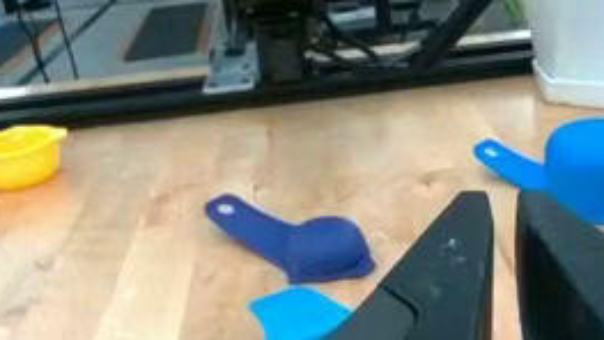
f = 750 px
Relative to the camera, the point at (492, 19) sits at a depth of 83.2 centimeters.
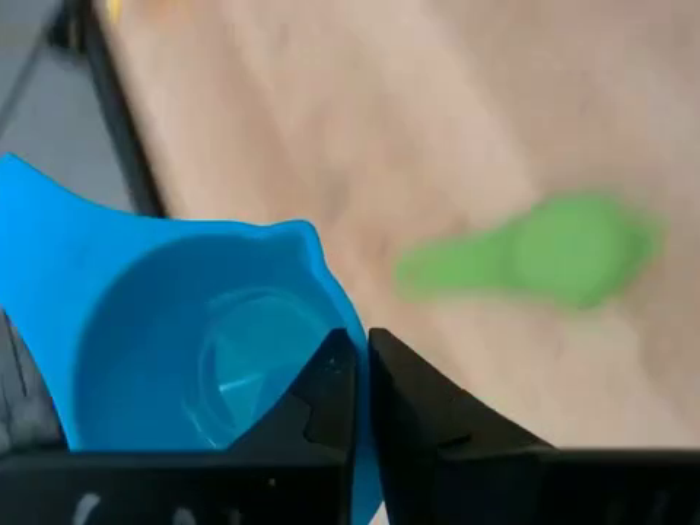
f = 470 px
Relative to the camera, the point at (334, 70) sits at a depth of 34.5 centimeters.
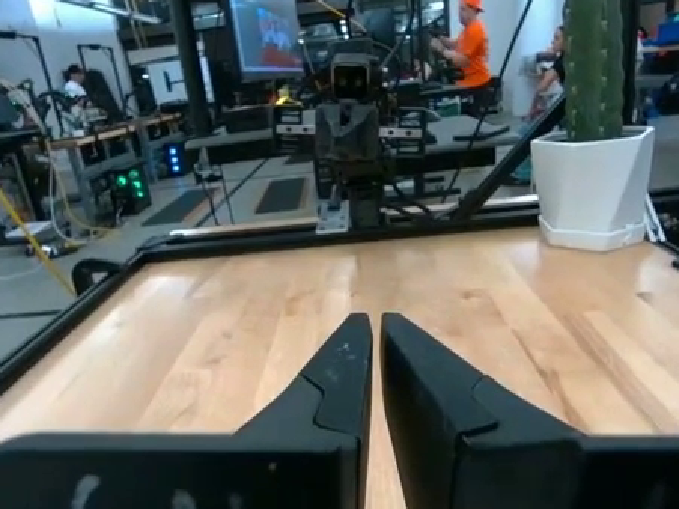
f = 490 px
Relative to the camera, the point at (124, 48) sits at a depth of 511.3 centimeters.
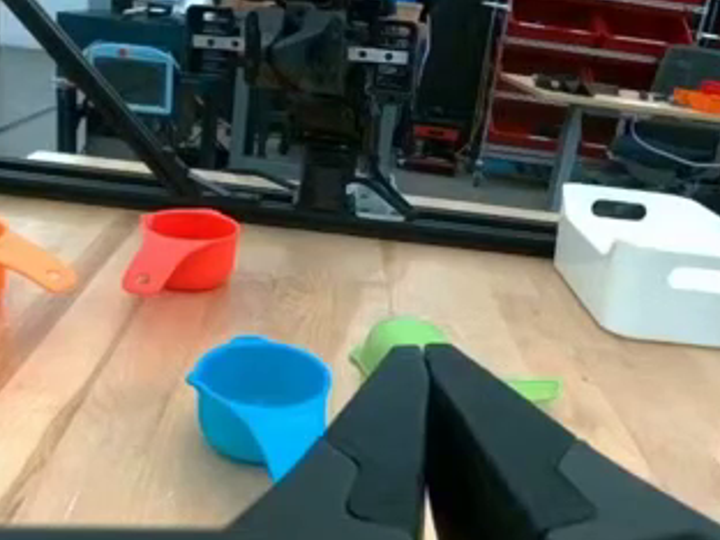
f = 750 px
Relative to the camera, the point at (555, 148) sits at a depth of 370.7 centimeters.
